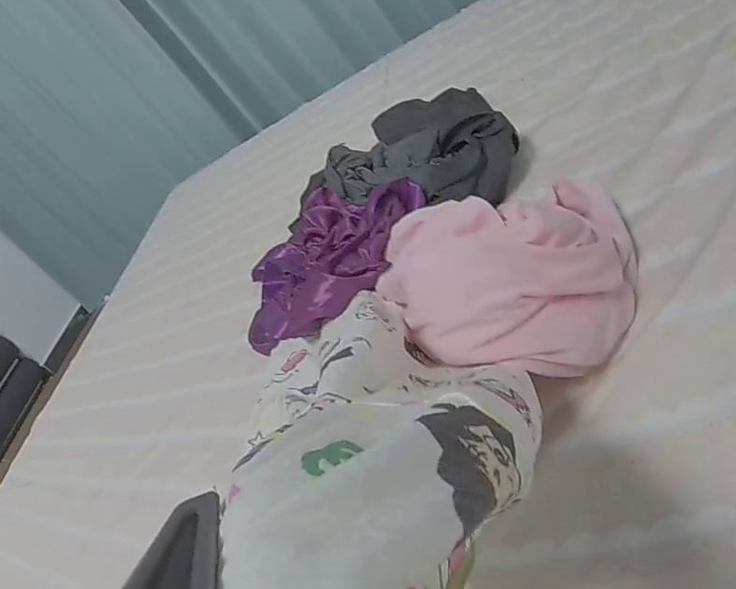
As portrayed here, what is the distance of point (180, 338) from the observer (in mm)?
783

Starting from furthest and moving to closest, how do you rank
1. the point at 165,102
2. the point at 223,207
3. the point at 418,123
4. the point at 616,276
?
the point at 165,102
the point at 223,207
the point at 418,123
the point at 616,276

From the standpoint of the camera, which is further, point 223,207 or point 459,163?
point 223,207

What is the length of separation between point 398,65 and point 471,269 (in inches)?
34.67

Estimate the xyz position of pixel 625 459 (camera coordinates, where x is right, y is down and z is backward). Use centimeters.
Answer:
(18.1, 11.2, -32.5)

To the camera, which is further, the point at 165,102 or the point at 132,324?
the point at 165,102

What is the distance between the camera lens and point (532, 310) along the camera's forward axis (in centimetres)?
35.8

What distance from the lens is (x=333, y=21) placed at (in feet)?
4.55

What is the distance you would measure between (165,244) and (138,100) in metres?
0.79

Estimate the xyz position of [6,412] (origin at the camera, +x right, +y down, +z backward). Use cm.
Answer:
(-170.0, 62.7, -188.0)

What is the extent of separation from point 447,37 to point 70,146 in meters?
1.60

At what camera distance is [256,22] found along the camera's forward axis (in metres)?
1.38

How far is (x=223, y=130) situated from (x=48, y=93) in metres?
0.76

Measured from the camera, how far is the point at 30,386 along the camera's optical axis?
204.2 centimetres

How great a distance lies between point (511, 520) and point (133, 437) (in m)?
0.54

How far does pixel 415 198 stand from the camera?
21.24 inches

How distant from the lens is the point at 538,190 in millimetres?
545

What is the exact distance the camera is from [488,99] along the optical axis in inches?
29.12

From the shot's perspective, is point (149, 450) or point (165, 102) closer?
point (149, 450)

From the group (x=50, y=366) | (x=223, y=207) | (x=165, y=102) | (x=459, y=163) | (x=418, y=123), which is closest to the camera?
(x=459, y=163)

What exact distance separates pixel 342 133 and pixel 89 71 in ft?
3.89

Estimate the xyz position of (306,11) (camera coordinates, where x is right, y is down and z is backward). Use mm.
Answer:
(-152, -878, -1363)

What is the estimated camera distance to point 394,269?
452mm
